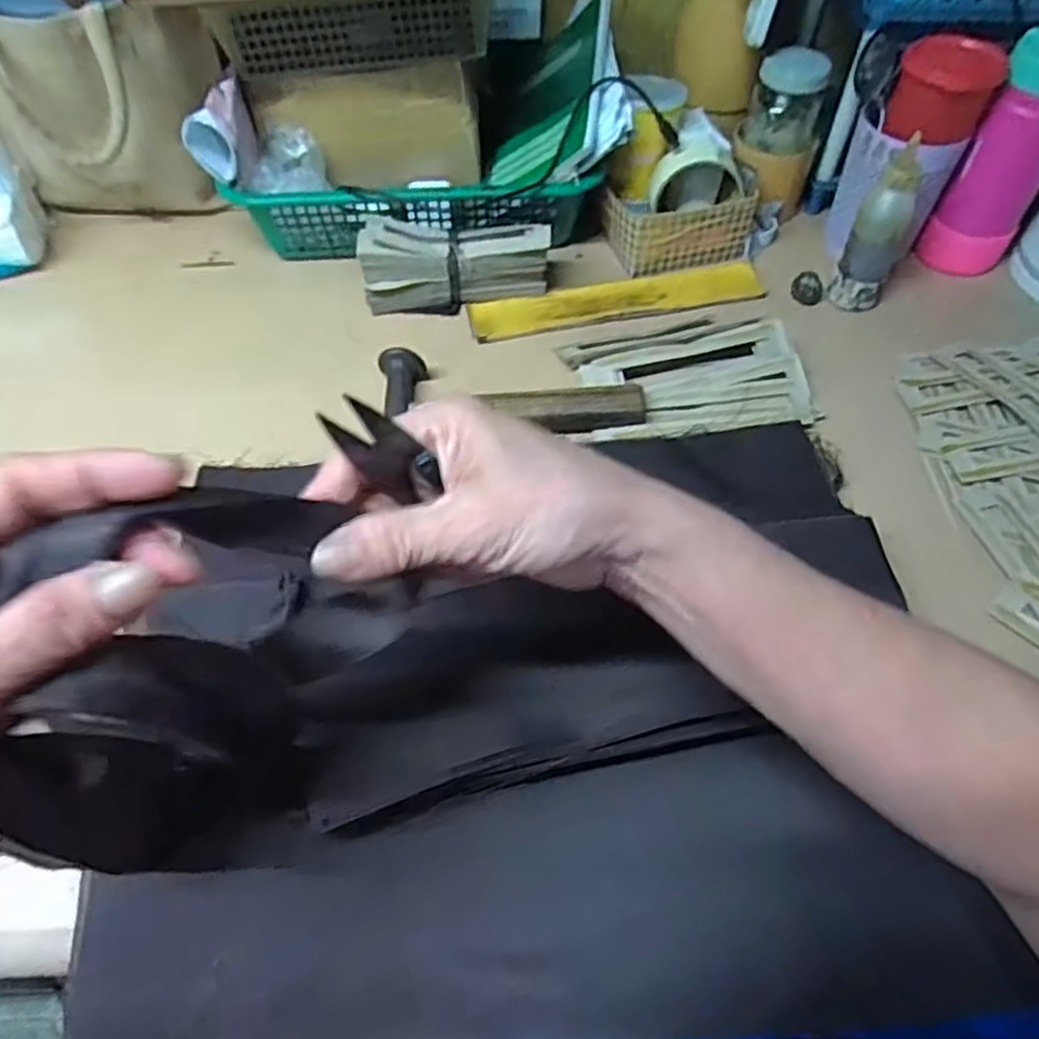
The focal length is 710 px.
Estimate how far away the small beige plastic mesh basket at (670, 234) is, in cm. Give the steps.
Edge pixels: (602, 224), (753, 226)
True size: about 14.3 cm
Size in pixels = sqrt((753 - 602)^2 + (226 - 224)^2) = 151 px
Depth = focal length * true size / size in pixels = 710 * 14.3 / 151 = 67.2 cm
